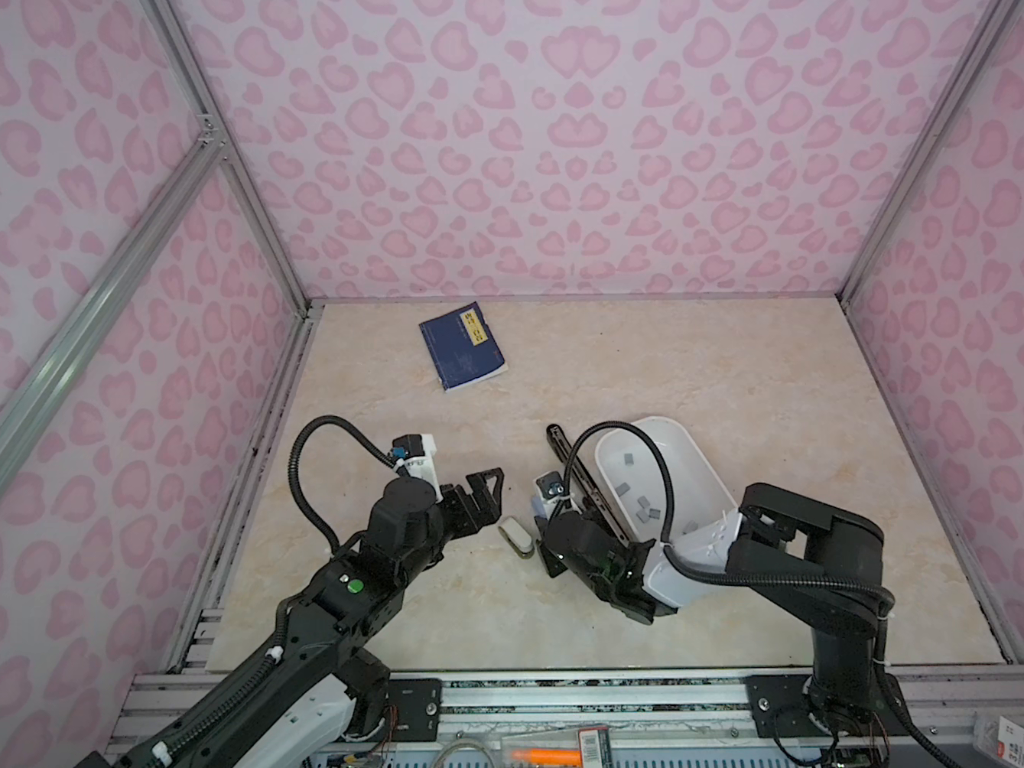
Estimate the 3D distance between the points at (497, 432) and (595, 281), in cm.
41.5
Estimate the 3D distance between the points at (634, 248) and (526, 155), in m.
0.300
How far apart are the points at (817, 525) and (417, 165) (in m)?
0.853
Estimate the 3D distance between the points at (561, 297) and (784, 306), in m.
0.474
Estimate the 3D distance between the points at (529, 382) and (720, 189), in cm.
51.0
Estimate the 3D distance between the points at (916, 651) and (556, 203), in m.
0.912
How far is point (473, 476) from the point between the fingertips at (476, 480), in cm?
9.9
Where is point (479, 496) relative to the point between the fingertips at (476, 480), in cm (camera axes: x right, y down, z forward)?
1.7, -0.3, -9.9
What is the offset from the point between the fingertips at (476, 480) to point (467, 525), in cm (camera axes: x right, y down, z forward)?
0.2, 3.4, -10.3
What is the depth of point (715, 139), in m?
0.996
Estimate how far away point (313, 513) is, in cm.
60.3
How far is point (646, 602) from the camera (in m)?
0.678
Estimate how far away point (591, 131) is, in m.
0.986
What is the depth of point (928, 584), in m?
0.856
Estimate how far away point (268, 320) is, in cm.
116.2
